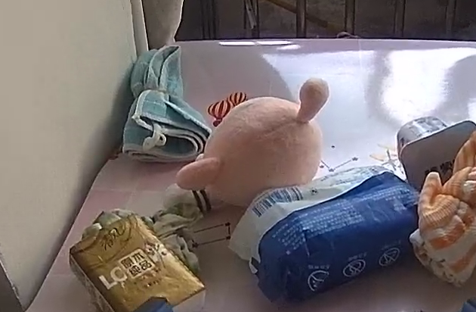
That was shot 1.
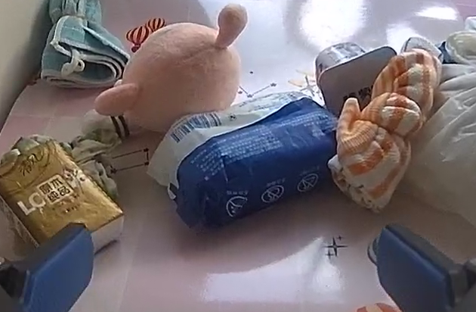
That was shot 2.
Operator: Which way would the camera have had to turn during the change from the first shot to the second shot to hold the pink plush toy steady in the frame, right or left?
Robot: left
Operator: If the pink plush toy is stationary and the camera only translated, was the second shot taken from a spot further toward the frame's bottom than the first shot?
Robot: yes
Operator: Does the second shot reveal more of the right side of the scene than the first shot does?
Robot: yes
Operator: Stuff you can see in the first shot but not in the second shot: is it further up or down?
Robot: up
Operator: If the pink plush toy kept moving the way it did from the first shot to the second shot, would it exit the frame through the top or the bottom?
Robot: the top
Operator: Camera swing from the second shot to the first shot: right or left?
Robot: left
